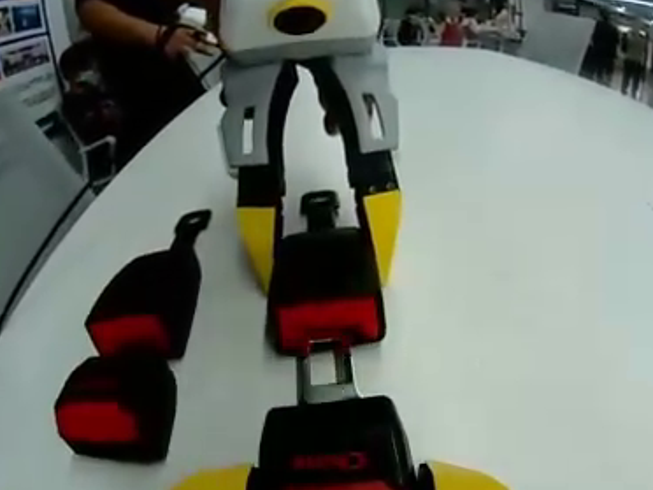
The distance from the camera to the spot at pixel (95, 232) is 322 millimeters.
The camera's distance to the spot at pixel (571, 450) comes out to 108 millimeters.
The photo places the spot at pixel (186, 348) at a depth of 181 millimeters.
The spot at pixel (299, 41) lies at roughly 154 millimeters from the camera.
Looking at the spot at pixel (452, 290) and the spot at pixel (267, 362), the camera sits closer to the spot at pixel (267, 362).
The vector from the spot at pixel (186, 348) to the spot at pixel (51, 318) has a length of 137 millimeters.
The 3D distance between the spot at pixel (267, 362) and the spot at pixel (571, 450) comes to 144 millimeters.
A straight line from the spot at pixel (452, 290) to the spot at pixel (299, 41) would be 150 millimeters long.
